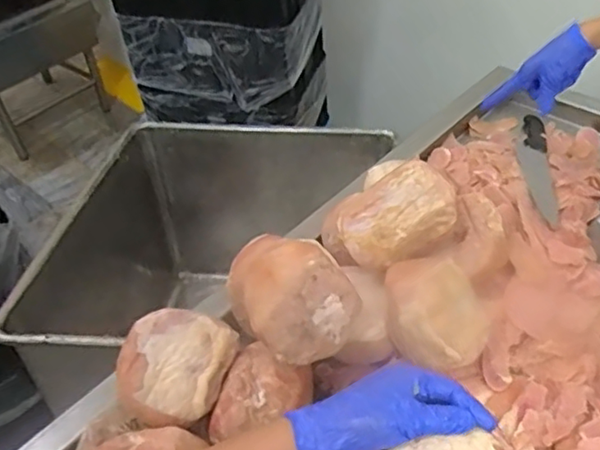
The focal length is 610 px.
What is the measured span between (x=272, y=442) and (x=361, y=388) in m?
0.083

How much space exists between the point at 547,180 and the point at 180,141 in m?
0.885

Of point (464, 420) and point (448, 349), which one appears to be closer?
point (464, 420)

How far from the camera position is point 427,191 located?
28.35 inches

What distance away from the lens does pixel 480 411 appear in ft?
1.623

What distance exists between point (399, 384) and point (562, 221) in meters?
0.457

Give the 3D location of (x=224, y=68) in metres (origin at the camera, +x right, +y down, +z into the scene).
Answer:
(-0.204, -0.429, 1.670)

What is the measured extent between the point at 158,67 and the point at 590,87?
1166mm

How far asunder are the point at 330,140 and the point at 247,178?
25.3 centimetres

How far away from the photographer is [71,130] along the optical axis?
8.615ft

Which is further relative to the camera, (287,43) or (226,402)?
(287,43)

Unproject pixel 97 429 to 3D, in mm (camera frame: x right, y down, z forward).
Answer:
(-214, 217, 669)

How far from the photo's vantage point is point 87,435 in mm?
672

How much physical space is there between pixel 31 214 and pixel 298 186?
1164 mm

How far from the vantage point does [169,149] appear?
1.481m

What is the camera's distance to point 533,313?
765 millimetres

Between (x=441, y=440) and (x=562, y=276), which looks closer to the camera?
(x=441, y=440)

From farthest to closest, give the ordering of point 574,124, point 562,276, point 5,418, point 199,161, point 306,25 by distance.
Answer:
1. point 306,25
2. point 199,161
3. point 5,418
4. point 574,124
5. point 562,276

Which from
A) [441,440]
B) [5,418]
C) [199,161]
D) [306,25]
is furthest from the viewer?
[306,25]

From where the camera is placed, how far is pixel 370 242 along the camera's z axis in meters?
0.716

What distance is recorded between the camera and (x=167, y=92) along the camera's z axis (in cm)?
182.6

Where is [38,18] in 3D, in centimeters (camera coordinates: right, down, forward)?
(-96.1, -76.3, 229.8)

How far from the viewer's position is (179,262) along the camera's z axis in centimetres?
172.2
